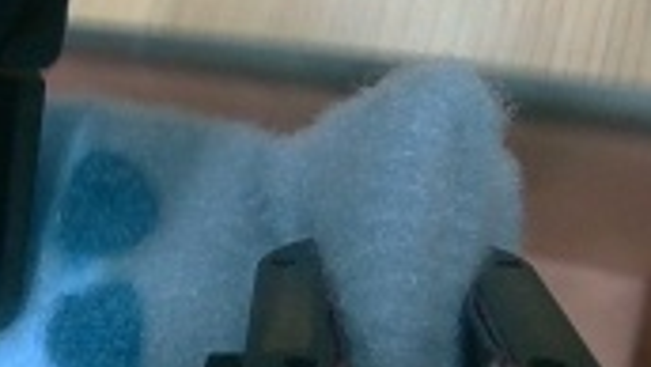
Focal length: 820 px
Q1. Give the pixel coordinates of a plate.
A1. Can't see any plate.

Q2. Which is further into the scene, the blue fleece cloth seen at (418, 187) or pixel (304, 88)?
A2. Pixel (304, 88).

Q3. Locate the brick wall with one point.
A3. Brick wall not visible.

